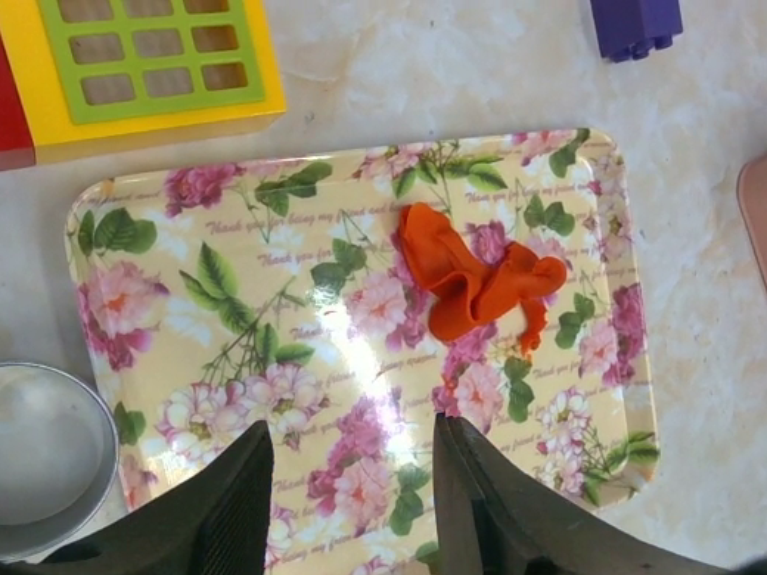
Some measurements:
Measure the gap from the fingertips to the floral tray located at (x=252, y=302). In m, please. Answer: 0.148 meters
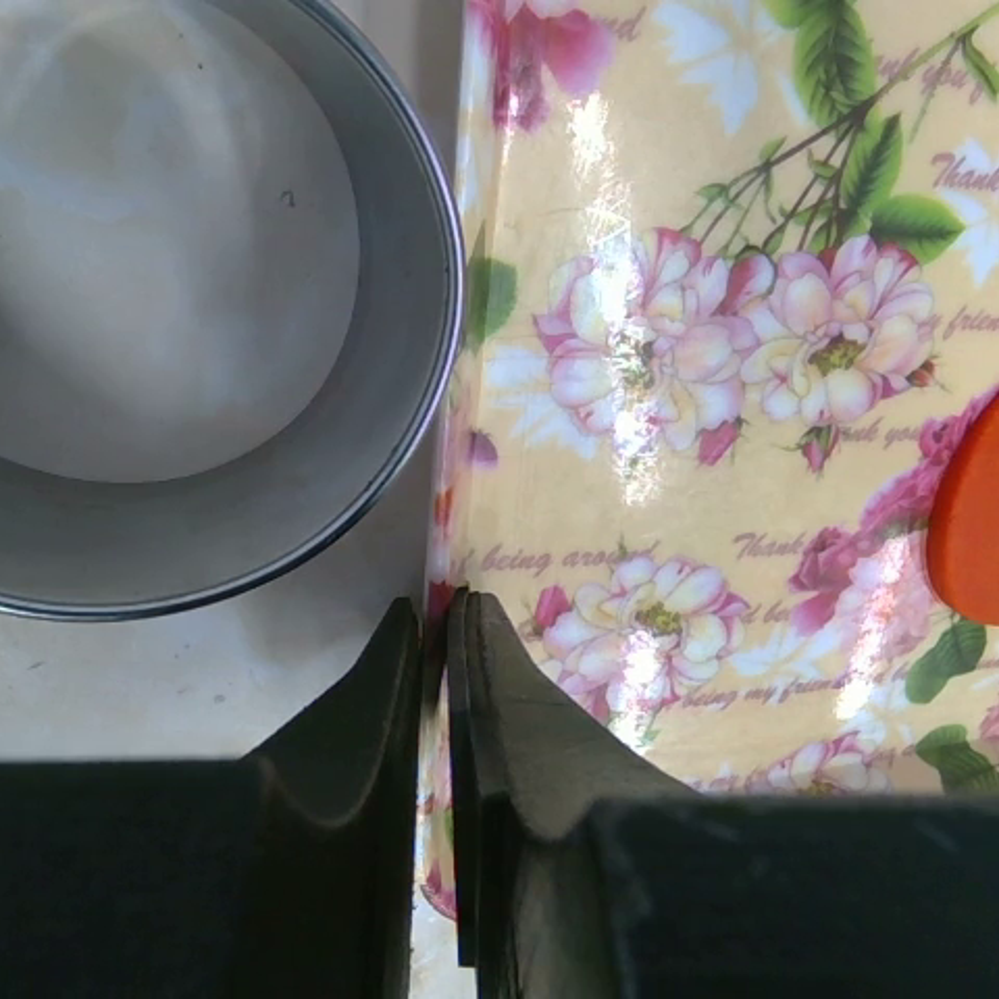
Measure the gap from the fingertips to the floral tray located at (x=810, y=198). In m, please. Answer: 0.088 meters
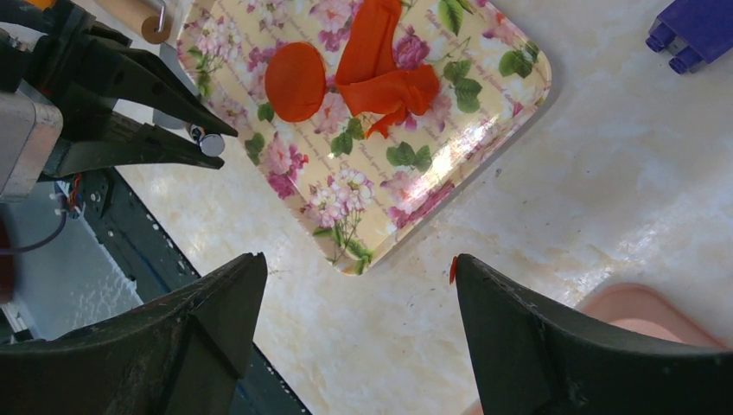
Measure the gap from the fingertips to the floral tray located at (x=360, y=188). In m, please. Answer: 0.156 meters
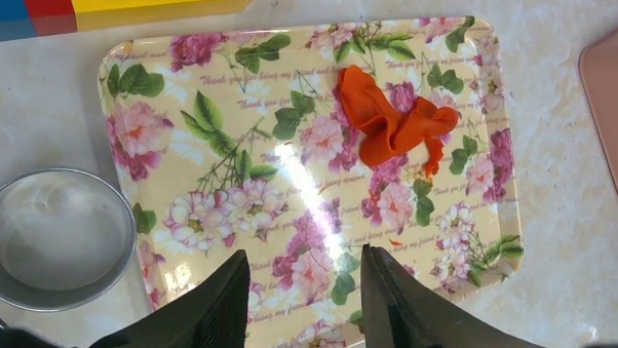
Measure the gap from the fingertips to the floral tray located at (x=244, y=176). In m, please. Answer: 0.141 meters
